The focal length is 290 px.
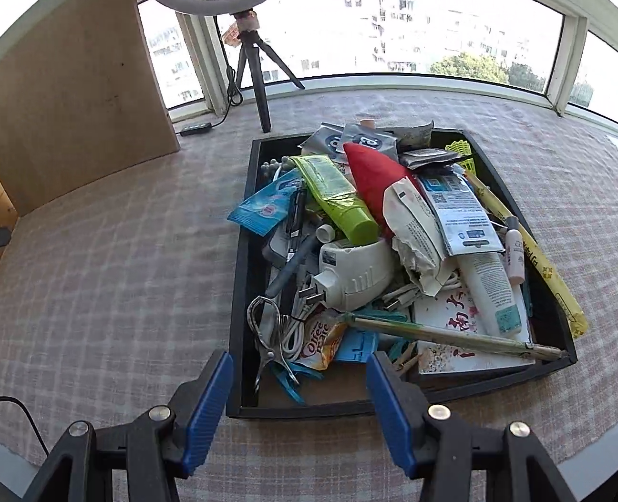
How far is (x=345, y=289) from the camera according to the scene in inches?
8.53

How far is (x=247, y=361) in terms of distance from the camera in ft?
0.75

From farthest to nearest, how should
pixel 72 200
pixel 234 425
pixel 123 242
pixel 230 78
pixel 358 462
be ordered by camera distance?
pixel 72 200
pixel 230 78
pixel 123 242
pixel 234 425
pixel 358 462

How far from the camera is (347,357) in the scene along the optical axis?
224mm

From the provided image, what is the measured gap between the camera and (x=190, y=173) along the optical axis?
43.8cm

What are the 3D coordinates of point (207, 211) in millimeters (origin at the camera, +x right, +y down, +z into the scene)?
(-137, -56, 383)

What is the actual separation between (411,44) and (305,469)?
0.71m

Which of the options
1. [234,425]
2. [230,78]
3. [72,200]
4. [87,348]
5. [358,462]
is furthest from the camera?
[72,200]

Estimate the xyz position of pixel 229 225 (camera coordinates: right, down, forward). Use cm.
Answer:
(-10.0, -3.4, 36.5)

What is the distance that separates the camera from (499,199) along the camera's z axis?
299 millimetres

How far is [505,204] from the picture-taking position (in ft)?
0.94

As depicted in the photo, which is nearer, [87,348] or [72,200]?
[87,348]

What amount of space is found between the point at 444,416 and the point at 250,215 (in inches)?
9.85

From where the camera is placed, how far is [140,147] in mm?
471

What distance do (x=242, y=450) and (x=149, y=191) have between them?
409 millimetres

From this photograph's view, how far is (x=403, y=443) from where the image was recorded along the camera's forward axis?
0.208ft

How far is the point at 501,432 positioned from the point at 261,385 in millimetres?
220

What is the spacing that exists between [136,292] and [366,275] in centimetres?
28.2

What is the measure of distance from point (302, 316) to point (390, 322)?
7.2 cm

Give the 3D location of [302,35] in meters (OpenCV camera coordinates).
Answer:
(-0.009, -0.434, 0.471)

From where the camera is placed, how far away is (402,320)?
0.22m

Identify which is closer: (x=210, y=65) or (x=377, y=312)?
(x=377, y=312)

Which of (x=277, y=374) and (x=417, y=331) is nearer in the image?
(x=417, y=331)
